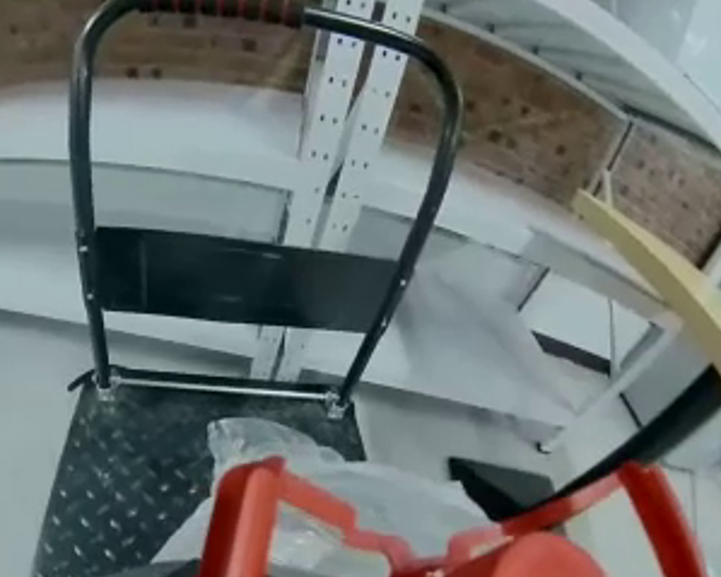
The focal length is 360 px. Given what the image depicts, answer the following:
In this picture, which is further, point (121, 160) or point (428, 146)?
point (428, 146)

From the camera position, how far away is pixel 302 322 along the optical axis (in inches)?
24.32

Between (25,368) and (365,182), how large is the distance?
0.992 m

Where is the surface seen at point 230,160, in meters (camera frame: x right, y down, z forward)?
(-0.214, -0.235, 0.622)

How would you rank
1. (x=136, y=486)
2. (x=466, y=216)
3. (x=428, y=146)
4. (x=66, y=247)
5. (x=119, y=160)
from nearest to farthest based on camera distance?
(x=136, y=486) < (x=119, y=160) < (x=466, y=216) < (x=66, y=247) < (x=428, y=146)

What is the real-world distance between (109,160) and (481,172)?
1099 mm

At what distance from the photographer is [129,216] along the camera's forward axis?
1.226 meters

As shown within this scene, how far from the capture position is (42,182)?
3.555 feet

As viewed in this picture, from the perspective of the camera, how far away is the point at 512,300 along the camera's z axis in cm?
169.4

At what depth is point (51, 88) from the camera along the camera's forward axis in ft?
2.843

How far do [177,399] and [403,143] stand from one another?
93.5 cm

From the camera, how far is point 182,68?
1076 mm

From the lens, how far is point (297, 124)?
2.830 ft

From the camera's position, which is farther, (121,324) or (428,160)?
(428,160)

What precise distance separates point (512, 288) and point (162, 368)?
1451mm

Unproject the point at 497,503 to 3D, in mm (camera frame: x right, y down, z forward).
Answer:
(424, 562, 947)

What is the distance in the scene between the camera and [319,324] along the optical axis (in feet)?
2.072

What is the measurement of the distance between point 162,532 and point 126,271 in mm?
425

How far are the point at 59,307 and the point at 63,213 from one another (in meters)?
0.584

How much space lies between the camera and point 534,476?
1.141 meters

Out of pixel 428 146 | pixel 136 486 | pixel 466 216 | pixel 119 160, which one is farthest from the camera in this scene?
pixel 428 146

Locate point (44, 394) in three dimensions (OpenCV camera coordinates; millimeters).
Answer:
(-800, 246, 663)
